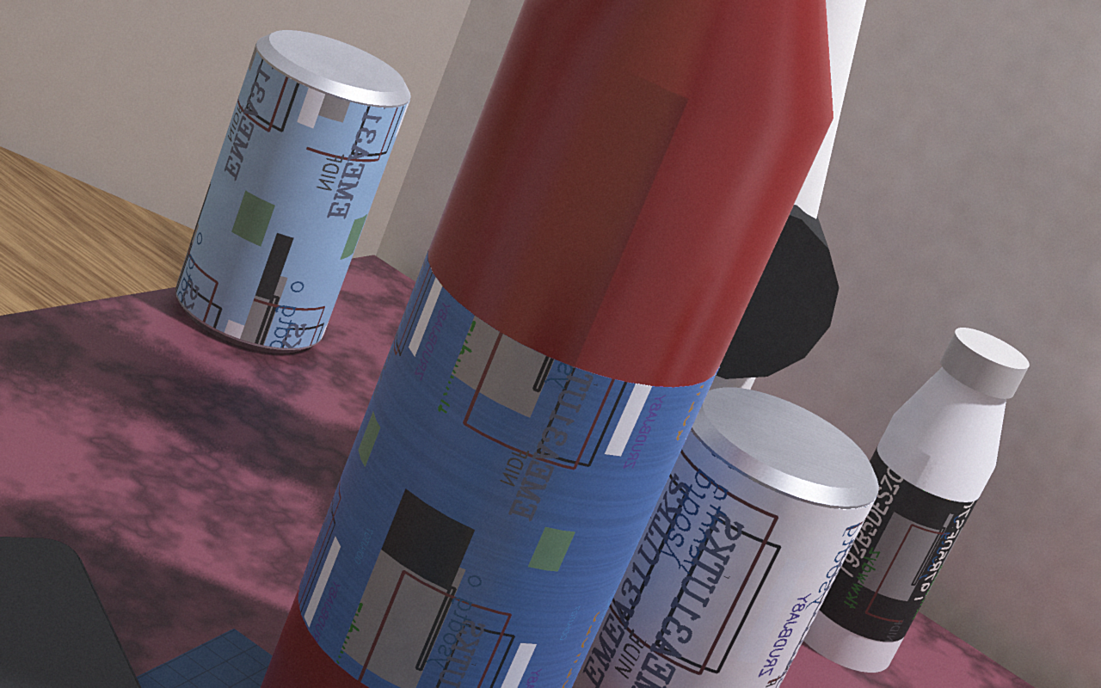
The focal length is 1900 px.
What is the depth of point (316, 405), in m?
0.773
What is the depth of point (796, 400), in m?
0.852
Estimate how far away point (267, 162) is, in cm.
76.2
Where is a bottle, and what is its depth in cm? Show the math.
Position in the image: (919, 500)
Edges: (831, 660), (996, 338)
Apparent size = √((996 - 831)² + (660 - 338)²) = 362 px
Actual size ≈ 14.1 cm
Depth = focal length · actual size / apparent size = 1900 · 14.1 / 362 = 74.0 cm
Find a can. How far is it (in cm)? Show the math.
Position in the image: (291, 191)
Edges: (241, 346), (342, 42)
Apparent size = √((342 - 241)² + (346 - 42)²) = 320 px
Actual size ≈ 13.4 cm
Depth = focal length · actual size / apparent size = 1900 · 13.4 / 320 = 79.6 cm
